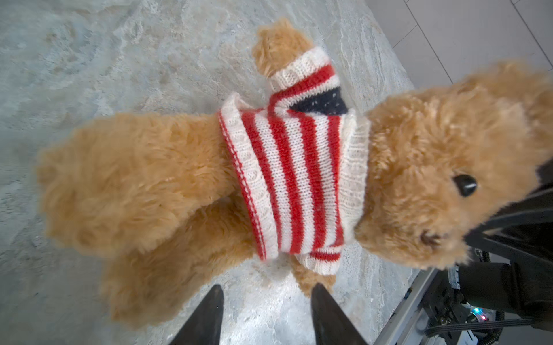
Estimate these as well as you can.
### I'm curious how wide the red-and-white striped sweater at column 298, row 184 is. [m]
0.084m

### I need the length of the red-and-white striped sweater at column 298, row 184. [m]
0.145m

